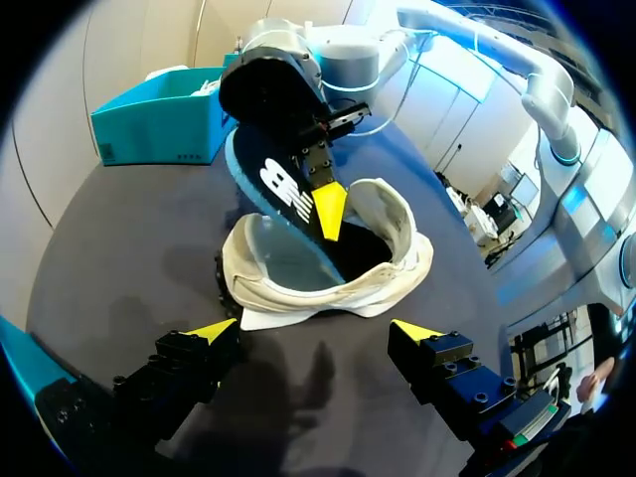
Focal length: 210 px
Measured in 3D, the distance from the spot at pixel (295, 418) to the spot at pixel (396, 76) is 91.0 in.
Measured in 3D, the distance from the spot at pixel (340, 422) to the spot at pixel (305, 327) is 4.8 in.
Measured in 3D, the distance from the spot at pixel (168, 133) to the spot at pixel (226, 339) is 14.6 in.
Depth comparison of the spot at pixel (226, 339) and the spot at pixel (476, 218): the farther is the spot at pixel (476, 218).
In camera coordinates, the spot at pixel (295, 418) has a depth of 6.3 in.
